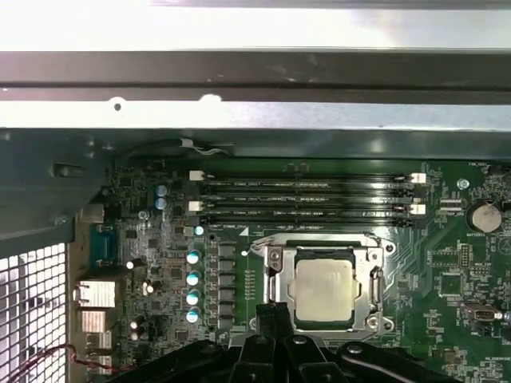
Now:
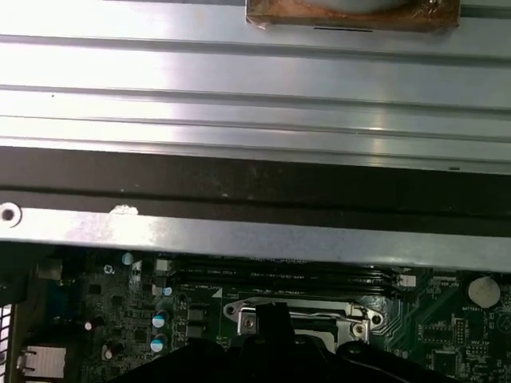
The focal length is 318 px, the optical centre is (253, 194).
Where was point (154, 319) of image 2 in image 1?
[188, 257]
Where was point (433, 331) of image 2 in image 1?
[441, 256]
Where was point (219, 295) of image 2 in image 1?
[246, 234]
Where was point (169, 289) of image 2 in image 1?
[201, 228]
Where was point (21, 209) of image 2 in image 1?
[128, 102]
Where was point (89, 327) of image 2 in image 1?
[130, 266]
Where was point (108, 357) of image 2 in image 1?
[150, 291]
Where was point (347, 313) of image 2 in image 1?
[363, 244]
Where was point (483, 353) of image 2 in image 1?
[485, 273]
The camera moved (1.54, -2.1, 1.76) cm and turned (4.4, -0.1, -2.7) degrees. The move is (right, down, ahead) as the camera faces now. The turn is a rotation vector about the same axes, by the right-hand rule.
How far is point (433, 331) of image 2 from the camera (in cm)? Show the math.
In image 1: (441, 256)
Lens distortion: small
Corrected for the turn = (441, 256) rotated by (-4.4, 0.1, 2.7) degrees = (442, 291)
Shift in y = 291 - 331 = -40 px
Pixels from centre = 291 - 194 = 97 px
Depth = (focal length * move down - pixels from centre * move ahead) / shift = (318 * (-2.1) - 97 * 1.76) / (-40) = (-667.8 - 170.72) / (-40) = -838.52 / (-40) = 21.0 cm
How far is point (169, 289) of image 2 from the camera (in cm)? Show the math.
In image 1: (201, 228)
Lens distortion: small
Corrected for the turn = (201, 228) rotated by (-4.4, 0.1, 2.7) degrees = (199, 250)
Shift in y = 250 - 289 = -39 px
Pixels from centre = 250 - 194 = 56 px
Depth = (focal length * move down - pixels from centre * move ahead) / shift = (318 * (-2.1) - 56 * 1.76) / (-39) = (-667.8 - 98.56) / (-39) = -766.36 / (-39) = 19.7 cm
